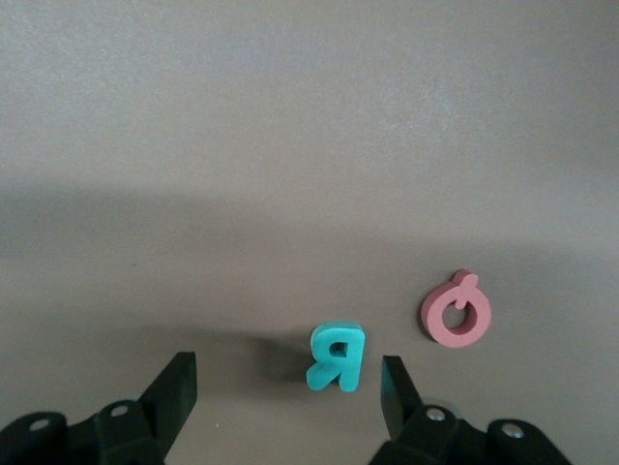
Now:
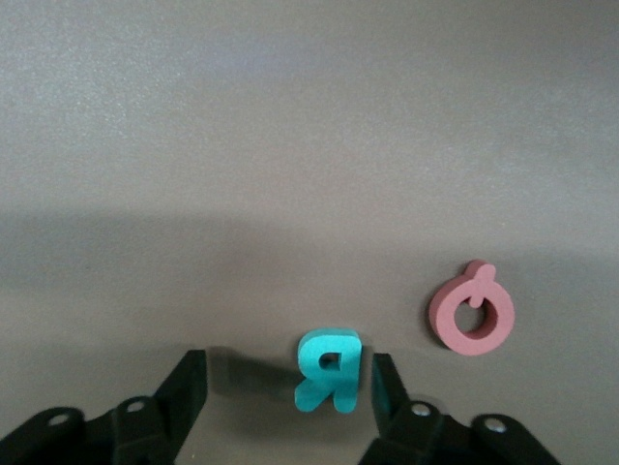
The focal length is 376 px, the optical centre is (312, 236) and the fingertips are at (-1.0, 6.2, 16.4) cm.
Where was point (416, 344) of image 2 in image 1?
[409, 336]
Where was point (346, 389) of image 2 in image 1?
[351, 373]
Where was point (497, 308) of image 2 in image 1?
[477, 310]
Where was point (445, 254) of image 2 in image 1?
[437, 263]
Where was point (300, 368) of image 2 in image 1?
[312, 355]
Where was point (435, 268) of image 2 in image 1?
[427, 273]
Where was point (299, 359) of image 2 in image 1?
[312, 347]
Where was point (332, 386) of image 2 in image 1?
[339, 369]
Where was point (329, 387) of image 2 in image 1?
[336, 371]
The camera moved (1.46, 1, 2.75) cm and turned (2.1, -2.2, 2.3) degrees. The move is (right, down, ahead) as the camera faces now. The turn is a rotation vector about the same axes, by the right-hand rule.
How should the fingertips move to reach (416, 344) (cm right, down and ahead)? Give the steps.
In image 1: (409, 336)
Lens distortion: small
With the camera's turn undone = (409, 336) rotated by (-2.1, 2.2, -2.3) degrees = (430, 348)
Shift in x = 430 − 416 = 14 px
Pixels from centre = 430 − 312 = 118 px
Depth = (focal length × move right − pixels from centre × move ahead) / shift = (376 × 1.46 − 118 × 2.75) / 14 = (548.96 − 324.5) / 14 = 224.46 / 14 = 16.0 cm
Right of the camera = (x − centre x) × depth / focal length = (416 − 312) × 16.0 / 376 = 4.4 cm
Down from the camera = (y − centre y) × depth / focal length = (344 − 236) × 16.0 / 376 = 4.6 cm
From the fingertips = (right, down, depth) − fingertips = (4.4, 4.6, 16.0) − (-1.0, 6.2, 16.4) = (5.4, -1.6, -0.4) cm
If I closed now, would that point be between the fingertips? no
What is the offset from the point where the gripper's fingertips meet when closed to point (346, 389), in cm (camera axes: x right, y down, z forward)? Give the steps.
In image 1: (351, 373)
Lens distortion: small
With the camera's turn undone = (351, 373) rotated by (-2.1, 2.2, -2.3) degrees = (372, 388)
Shift in x = 372 − 346 = 26 px
Pixels from centre = 372 − 312 = 60 px
Depth = (focal length × move right − pixels from centre × move ahead) / shift = (376 × 1.46 − 60 × 2.75) / 26 = (548.96 − 165) / 26 = 383.96 / 26 = 14.8 cm
Right of the camera = (x − centre x) × depth / focal length = (346 − 312) × 14.8 / 376 = 1.3 cm
Down from the camera = (y − centre y) × depth / focal length = (389 − 236) × 14.8 / 376 = 6.0 cm
From the fingertips = (right, down, depth) − fingertips = (1.3, 6.0, 14.8) − (-1.0, 6.2, 16.4) = (2.3, -0.2, -1.6) cm
If I closed now, would that point be between the fingertips? maybe
